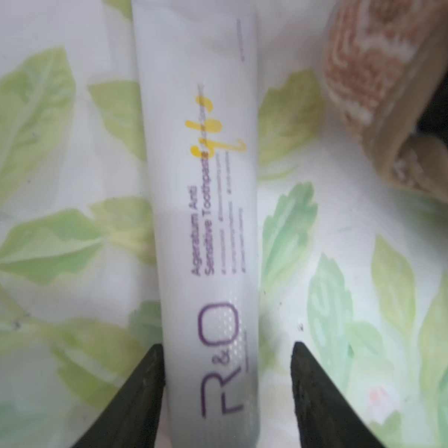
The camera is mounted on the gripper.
What distance lies between the toothpaste tube at (202, 193) and the tips of the gripper?
(1) 6.1 centimeters
(2) 12.7 centimeters
1

